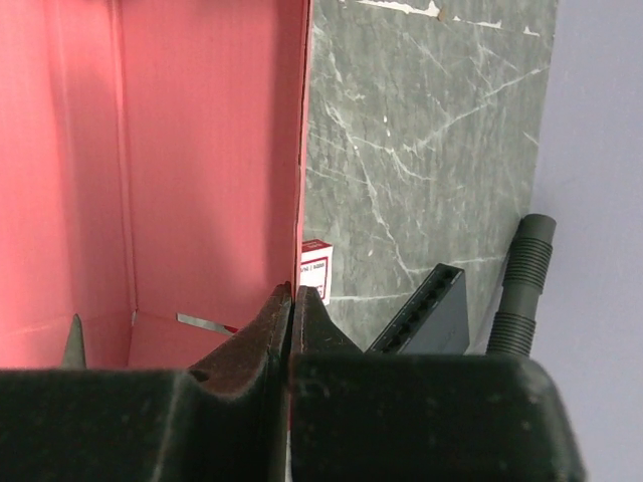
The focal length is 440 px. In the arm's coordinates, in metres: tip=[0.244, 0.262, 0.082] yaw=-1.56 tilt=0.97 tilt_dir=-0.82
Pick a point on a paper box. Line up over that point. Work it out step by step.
Paper box: pixel (91, 119)
Going straight down, the gripper lands at: (186, 250)
Offset right in the image ≈ -0.034 m
Offset up in the image ≈ 0.057 m
Image right, in the arm's axes = (cos(yaw), sin(yaw)) = (cos(-1.56), sin(-1.56)) = (0.011, -1.000)
Image up, in the arm's axes = (-sin(yaw), cos(yaw)) = (1.000, 0.011)
Move = offset right · image right + offset up · image up = -0.034 · (0.011, -1.000) + 0.057 · (1.000, 0.011) = (0.057, 0.035) m
Goal = tip + move = (0.244, 0.262) + (0.057, 0.035) = (0.301, 0.297) m
Distance to move = √(0.057² + 0.035²) = 0.067 m
Lined up before moving (within 0.02 m)? 0.067 ≥ 0.02, so no
